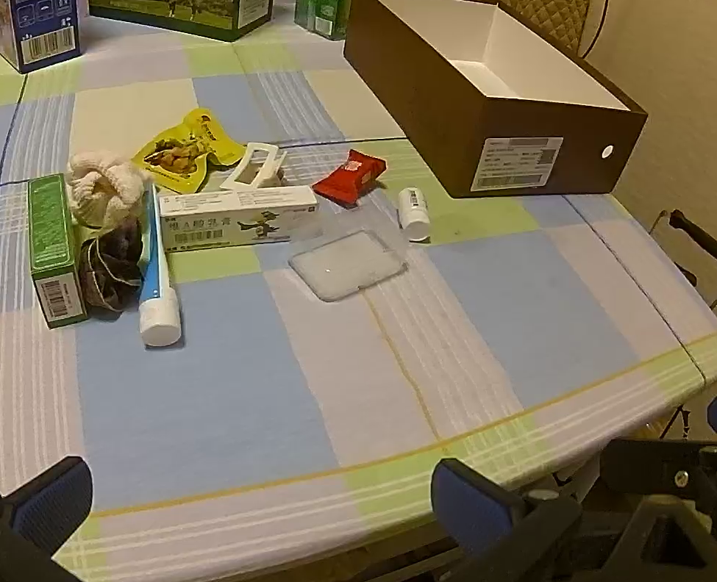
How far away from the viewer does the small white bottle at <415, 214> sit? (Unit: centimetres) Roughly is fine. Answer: 48cm
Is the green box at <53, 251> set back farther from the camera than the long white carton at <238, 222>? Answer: no
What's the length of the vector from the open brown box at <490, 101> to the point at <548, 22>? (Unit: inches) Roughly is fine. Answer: 30in
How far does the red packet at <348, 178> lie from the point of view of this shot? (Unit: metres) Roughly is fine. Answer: 0.50m
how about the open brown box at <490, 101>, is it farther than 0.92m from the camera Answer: no
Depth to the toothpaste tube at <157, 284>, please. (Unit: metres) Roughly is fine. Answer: 0.35m
